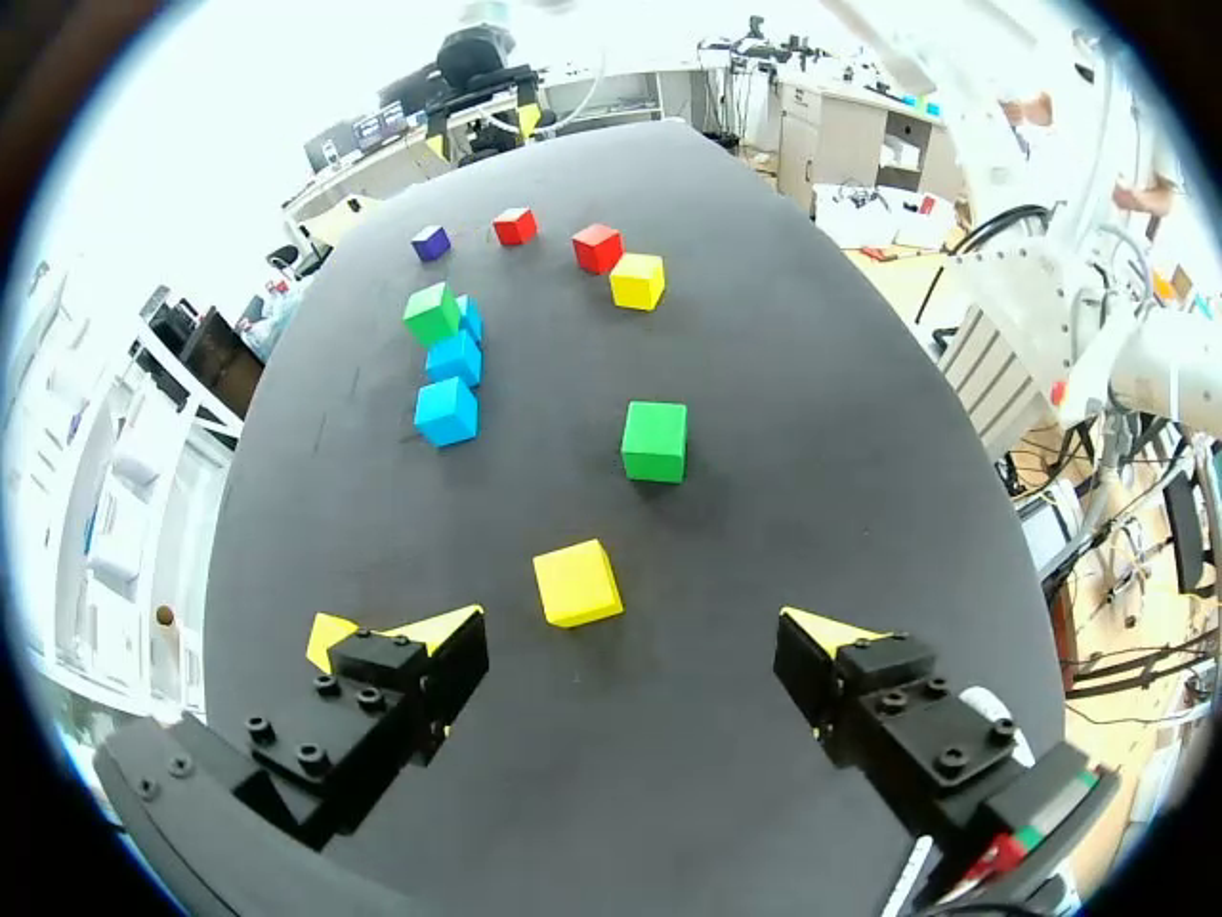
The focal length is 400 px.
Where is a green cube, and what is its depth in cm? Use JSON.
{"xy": [655, 428], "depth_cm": 19.6}
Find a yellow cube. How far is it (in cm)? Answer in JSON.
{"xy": [579, 593], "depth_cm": 16.2}
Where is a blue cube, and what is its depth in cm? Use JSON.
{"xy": [447, 409], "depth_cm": 22.1}
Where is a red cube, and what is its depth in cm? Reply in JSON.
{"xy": [600, 243], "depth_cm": 28.6}
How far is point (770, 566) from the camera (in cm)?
18.6
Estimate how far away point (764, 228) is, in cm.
32.7
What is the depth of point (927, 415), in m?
0.21
